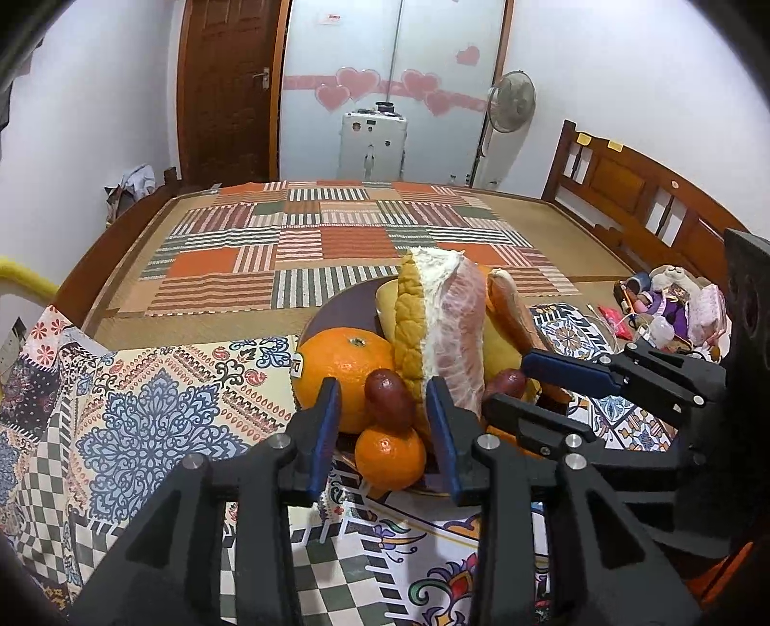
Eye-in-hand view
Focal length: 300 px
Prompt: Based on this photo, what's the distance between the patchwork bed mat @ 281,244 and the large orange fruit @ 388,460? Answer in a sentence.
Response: The patchwork bed mat @ 281,244 and the large orange fruit @ 388,460 sit about 67.8 cm from each other.

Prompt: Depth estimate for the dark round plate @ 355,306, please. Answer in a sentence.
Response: Looking through the camera, the dark round plate @ 355,306 is about 23.4 cm away.

